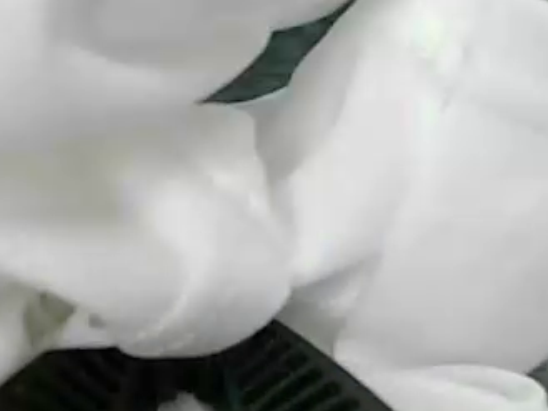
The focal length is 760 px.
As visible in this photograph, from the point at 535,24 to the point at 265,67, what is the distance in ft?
0.17

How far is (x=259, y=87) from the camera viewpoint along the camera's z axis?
6.01 inches

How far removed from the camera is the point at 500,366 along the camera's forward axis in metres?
0.15

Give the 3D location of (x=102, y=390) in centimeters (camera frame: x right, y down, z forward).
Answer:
(-2.6, 2.8, 11.6)

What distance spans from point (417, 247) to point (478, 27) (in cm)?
4.3

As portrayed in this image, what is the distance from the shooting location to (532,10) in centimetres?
14.5

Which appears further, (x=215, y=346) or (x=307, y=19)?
(x=307, y=19)

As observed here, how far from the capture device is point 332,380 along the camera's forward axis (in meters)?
0.12

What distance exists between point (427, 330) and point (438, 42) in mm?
54

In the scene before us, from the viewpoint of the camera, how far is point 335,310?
14.2 cm

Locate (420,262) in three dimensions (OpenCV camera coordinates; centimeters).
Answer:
(2.7, 1.0, 14.1)

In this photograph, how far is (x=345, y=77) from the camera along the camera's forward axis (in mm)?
144

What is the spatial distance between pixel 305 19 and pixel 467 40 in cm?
3.2

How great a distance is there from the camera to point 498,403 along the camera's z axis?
14.0cm

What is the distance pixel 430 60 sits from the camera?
145mm

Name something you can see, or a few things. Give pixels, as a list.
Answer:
- white cotton shirt [125, 80]
